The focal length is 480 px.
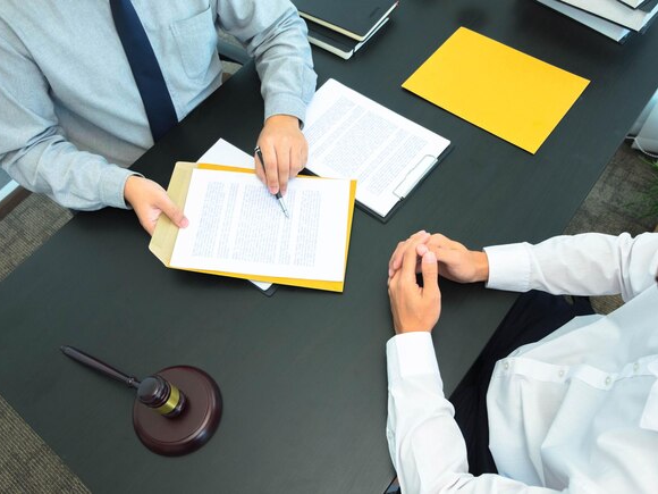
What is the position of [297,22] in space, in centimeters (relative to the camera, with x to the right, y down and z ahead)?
(-7, -49, 104)

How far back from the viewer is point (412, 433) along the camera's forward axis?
0.65 metres

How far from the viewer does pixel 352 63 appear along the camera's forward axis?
1058 millimetres

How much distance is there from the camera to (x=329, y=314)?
766mm

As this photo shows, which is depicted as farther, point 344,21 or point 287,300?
point 344,21

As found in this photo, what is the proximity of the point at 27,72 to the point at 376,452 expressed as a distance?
0.86m

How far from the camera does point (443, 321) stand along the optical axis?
2.49 feet

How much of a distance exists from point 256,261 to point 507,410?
0.50 m

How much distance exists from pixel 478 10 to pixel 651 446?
3.22ft

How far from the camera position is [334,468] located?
66 cm

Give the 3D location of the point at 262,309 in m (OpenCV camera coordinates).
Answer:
(-0.11, 0.10, 0.77)

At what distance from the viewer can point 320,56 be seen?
108cm

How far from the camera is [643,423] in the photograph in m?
0.58

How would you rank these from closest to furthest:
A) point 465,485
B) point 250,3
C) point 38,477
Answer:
point 465,485
point 250,3
point 38,477

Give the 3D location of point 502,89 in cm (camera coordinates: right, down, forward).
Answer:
(36, -33, 100)

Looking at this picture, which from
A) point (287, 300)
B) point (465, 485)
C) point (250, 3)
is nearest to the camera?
point (465, 485)

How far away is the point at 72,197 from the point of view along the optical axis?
84 centimetres

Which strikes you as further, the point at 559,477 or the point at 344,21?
the point at 344,21

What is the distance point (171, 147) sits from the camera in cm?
95

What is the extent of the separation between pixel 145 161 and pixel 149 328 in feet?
1.14

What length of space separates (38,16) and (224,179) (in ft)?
1.31

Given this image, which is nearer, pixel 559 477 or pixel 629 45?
pixel 559 477

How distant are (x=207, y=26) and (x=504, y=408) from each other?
0.94 metres
